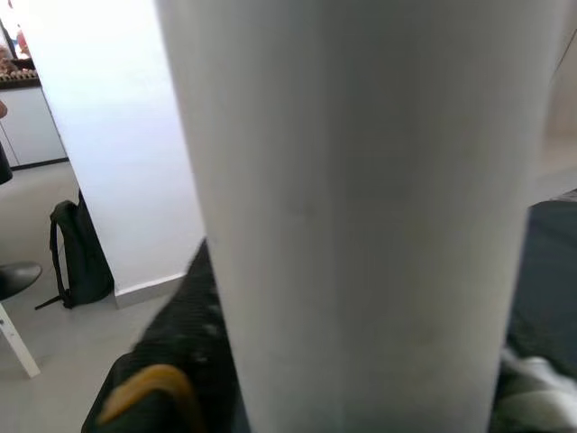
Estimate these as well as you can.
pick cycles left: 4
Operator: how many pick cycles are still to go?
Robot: 4 pick cycles
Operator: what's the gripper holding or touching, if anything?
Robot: Can't tell; a smooth pale grey object is right up close, but no clear grip is visible.
Operator: What distance is the surface at (324, 353) from the camera at (m)?
Robot: 0.06 meters
Operator: Camera distance of the surface at (144, 374) (m)?
Robot: 0.07 meters
Operator: Tell me the distance from the camera to the point at pixel (360, 207). Report lengths in m.
Robot: 0.05 meters
Operator: Let me check the distance from the point at pixel (360, 207) to the surface at (324, 353). Report lengths in m.
Robot: 0.03 meters
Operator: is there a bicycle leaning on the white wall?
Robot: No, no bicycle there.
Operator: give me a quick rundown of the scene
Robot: A big, blurry pale grey tapered object blocks the middle of the view, with dark material around its lower part. Behind it on the left, a black backpack sits on a light floor against a white wall, with part of a stool at the left edge. There's a white cabinet or counter further back.
